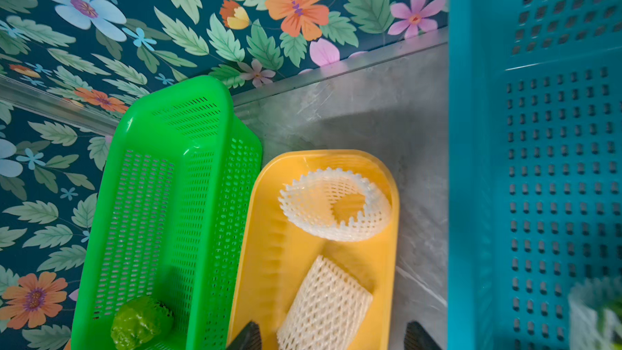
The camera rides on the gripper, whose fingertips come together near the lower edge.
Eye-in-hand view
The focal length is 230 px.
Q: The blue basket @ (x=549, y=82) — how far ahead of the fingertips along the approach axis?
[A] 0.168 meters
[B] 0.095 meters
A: [A] 0.168 meters
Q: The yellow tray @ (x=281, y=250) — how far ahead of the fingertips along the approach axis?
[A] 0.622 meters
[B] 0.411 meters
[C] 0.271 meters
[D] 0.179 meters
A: [D] 0.179 meters
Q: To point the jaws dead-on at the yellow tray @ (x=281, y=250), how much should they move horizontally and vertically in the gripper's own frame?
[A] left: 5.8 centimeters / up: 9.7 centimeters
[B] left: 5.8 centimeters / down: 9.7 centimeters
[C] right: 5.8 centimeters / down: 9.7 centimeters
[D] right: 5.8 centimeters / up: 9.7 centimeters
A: [B] left: 5.8 centimeters / down: 9.7 centimeters
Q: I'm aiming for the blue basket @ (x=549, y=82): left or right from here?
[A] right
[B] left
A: [A] right
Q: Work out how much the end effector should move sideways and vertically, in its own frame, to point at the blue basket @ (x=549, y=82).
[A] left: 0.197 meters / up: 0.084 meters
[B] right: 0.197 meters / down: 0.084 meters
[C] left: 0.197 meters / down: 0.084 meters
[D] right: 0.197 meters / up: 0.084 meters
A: [D] right: 0.197 meters / up: 0.084 meters
